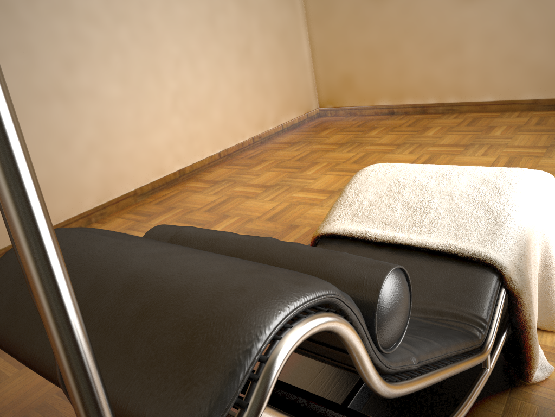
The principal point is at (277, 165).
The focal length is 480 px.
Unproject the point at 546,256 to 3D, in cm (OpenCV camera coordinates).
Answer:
(81, 27, 144)

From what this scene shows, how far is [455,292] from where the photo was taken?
1.22 meters

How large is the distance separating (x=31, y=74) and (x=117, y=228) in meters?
1.08

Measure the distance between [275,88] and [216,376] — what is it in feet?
14.6

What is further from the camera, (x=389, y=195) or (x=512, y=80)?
(x=512, y=80)

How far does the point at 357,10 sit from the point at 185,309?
15.3 feet

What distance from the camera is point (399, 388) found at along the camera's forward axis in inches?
27.6

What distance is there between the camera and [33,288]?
0.32 meters

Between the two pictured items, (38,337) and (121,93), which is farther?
(121,93)

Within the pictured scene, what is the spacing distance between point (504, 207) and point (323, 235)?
1.76ft

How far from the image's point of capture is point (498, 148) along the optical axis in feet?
10.9

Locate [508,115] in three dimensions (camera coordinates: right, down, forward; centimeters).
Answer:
(198, -43, 411)

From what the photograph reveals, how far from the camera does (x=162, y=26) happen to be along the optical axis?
3675 millimetres

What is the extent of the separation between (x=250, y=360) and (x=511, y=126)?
383 centimetres

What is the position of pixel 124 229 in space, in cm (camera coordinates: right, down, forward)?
(-97, 41, 304)

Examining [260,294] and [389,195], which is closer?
[260,294]

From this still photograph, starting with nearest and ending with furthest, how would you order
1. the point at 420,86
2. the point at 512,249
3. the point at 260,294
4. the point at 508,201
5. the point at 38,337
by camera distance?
the point at 260,294, the point at 38,337, the point at 512,249, the point at 508,201, the point at 420,86

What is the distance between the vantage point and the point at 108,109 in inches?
131

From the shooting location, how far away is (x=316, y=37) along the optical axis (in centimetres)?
515

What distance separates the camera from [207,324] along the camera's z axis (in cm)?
49

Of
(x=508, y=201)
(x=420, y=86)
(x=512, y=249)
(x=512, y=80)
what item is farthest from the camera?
(x=420, y=86)

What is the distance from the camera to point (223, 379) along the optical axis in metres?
0.44

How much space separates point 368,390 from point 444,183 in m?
0.66
